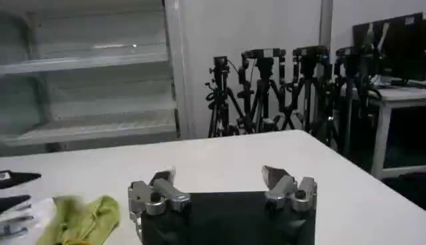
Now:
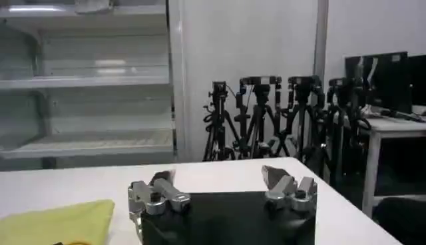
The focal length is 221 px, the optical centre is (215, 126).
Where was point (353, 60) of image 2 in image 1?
[362, 28]
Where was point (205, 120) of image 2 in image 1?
[207, 98]
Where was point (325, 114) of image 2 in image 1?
[333, 87]
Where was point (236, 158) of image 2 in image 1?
[241, 134]
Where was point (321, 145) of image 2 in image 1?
[329, 118]
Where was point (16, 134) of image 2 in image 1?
[18, 121]
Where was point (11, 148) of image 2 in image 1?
[13, 136]
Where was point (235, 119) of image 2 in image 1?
[239, 95]
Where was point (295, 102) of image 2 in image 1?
[300, 76]
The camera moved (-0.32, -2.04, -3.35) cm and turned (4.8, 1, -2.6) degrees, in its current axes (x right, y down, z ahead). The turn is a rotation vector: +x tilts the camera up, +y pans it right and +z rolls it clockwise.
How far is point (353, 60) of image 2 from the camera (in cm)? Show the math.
Match in image 1: (362, 28)
Lens distortion: small
With the camera's turn undone = (362, 28) rotated by (-4.8, -1, 2.6) degrees = (356, 57)
Parallax in x = 356 - 353 = 3 px, too small to triangulate
Estimated depth ≈ 168.7 cm
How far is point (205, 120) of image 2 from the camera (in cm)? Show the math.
Match in image 1: (207, 98)
Lens distortion: small
With the camera's turn undone = (207, 98) rotated by (-4.8, -1, 2.6) degrees = (204, 116)
Parallax in y = 116 - 120 = -4 px, too small to triangulate
Estimated depth ≈ 148.6 cm
